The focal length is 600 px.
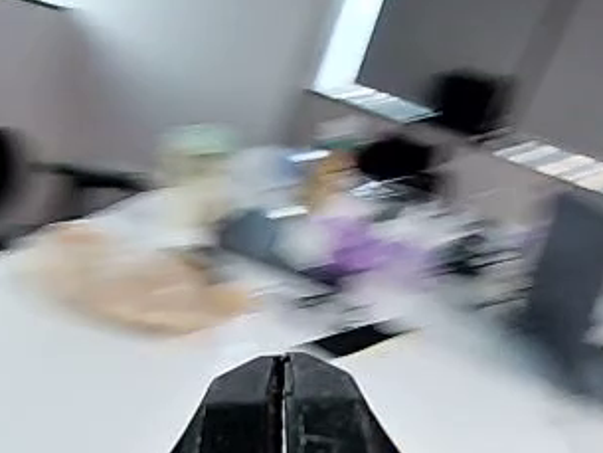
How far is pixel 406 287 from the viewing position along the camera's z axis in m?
1.00

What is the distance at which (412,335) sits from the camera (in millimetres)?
803

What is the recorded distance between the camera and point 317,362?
0.281ft

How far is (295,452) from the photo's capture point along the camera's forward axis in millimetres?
64

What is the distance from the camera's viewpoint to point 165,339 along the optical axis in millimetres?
567

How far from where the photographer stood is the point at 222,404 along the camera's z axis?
0.07 meters

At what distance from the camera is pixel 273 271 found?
2.806ft

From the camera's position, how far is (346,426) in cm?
6.8
